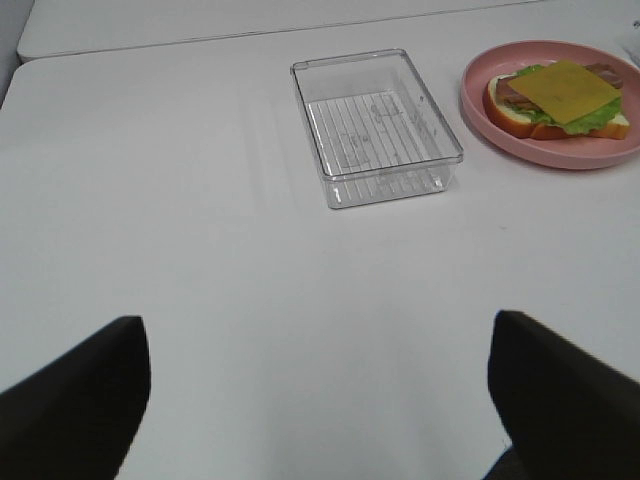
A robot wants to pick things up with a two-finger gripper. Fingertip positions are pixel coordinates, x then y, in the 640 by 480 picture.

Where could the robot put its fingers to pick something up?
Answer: [[396, 119], [452, 121]]

